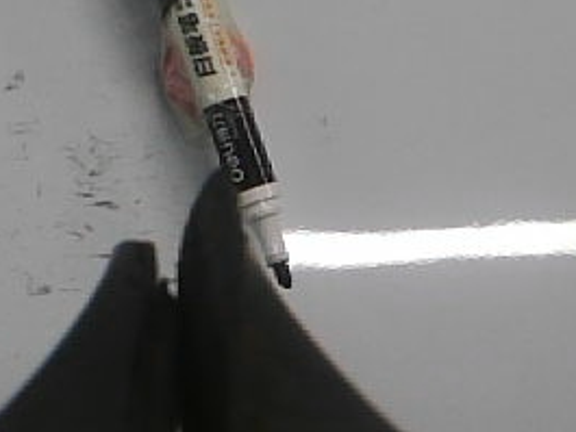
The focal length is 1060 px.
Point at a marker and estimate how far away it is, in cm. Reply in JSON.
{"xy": [207, 57], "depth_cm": 32.2}
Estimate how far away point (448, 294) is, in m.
0.333
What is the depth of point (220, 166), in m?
0.340
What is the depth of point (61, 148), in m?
0.343
